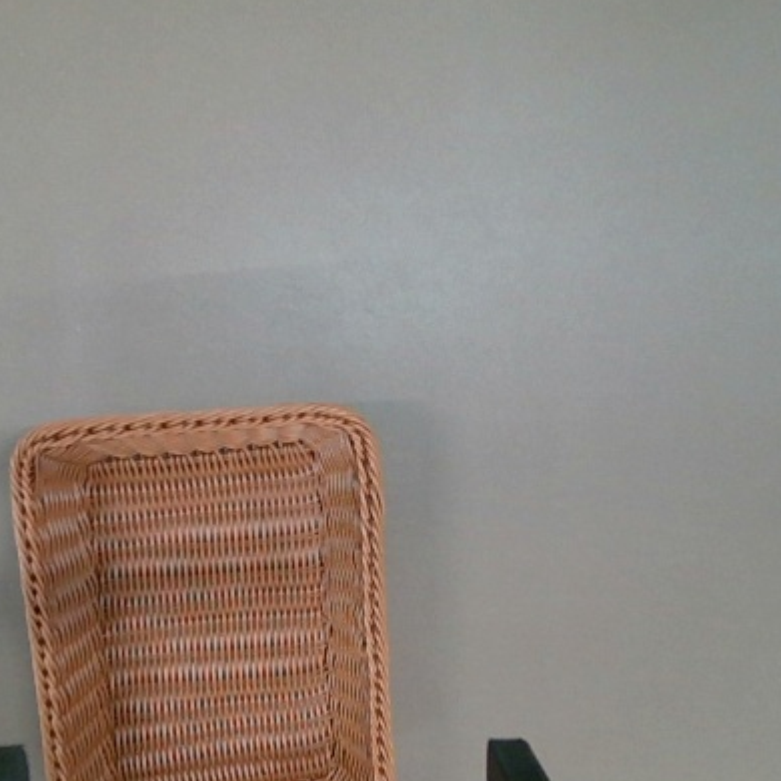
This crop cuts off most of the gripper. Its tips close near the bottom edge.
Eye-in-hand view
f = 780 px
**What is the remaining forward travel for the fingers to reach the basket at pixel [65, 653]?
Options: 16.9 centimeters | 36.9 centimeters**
36.9 centimeters

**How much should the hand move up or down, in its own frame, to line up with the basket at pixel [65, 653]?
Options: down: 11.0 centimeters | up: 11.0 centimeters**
down: 11.0 centimeters

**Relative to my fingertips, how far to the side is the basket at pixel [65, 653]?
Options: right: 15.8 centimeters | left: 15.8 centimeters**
left: 15.8 centimeters

